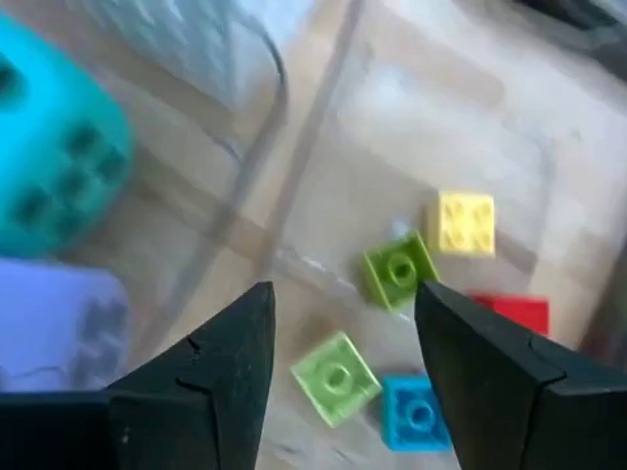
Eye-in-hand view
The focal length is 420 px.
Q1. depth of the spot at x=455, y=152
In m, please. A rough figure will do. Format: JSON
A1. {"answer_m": 0.26}

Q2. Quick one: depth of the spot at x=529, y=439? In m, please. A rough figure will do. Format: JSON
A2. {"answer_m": 0.06}

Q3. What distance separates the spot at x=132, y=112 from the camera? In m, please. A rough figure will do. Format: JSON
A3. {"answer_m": 0.24}

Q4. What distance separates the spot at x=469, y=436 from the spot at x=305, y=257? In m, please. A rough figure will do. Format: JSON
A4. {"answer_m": 0.17}

